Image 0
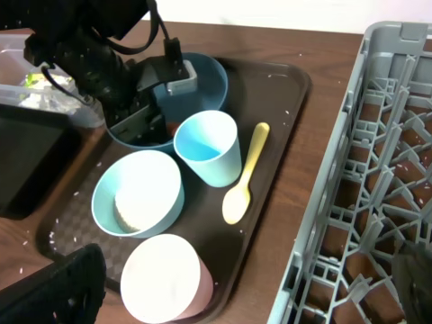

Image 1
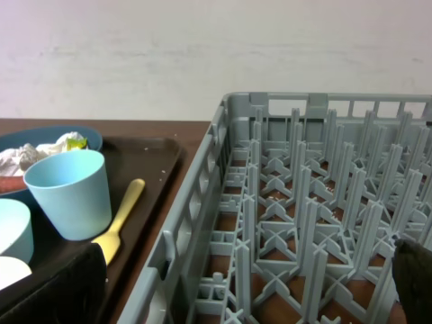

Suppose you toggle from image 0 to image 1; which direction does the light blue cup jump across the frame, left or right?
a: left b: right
a
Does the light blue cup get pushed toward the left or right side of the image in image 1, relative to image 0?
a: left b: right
a
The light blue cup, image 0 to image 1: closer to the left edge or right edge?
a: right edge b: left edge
b
